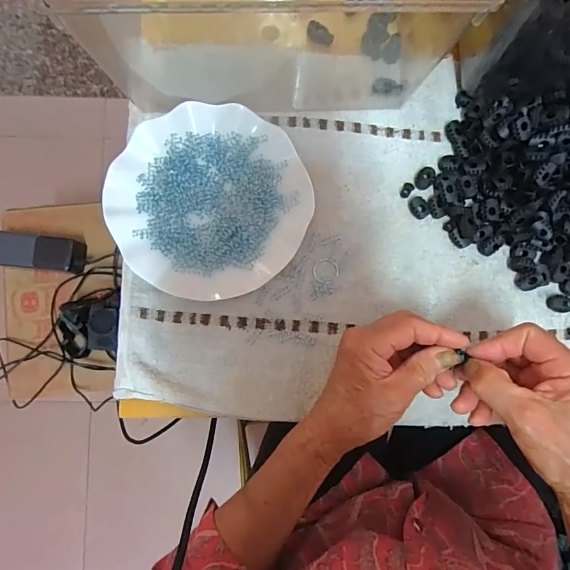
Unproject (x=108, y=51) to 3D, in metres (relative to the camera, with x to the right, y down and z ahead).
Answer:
(-0.168, -0.221, 0.367)

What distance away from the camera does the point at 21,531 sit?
1.139 m

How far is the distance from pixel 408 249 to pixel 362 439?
0.189 meters

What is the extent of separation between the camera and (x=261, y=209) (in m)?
0.372

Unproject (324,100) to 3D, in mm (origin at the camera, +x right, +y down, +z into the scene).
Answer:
(40, -189, 395)

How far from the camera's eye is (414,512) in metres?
0.352

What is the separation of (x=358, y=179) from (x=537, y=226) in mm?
176

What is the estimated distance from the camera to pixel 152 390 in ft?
1.173

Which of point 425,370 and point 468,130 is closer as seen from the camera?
point 425,370

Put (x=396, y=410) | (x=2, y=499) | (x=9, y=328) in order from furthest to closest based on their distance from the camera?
(x=2, y=499)
(x=9, y=328)
(x=396, y=410)

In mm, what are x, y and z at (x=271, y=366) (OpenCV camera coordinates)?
(-12, 78, 367)

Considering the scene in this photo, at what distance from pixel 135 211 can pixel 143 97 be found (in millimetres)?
122

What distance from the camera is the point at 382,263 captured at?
381 mm

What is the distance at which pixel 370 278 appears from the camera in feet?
1.242

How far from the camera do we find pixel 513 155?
367 millimetres

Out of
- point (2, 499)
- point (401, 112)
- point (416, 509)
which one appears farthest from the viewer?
point (2, 499)

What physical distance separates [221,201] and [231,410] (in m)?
0.200

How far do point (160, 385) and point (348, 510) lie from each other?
215 millimetres

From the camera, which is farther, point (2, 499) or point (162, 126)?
point (2, 499)

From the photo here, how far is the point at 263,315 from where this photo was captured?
37.2 centimetres

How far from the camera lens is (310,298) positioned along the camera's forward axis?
37.4 cm

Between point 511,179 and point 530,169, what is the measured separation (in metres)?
0.017

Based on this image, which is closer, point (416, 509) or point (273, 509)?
point (273, 509)
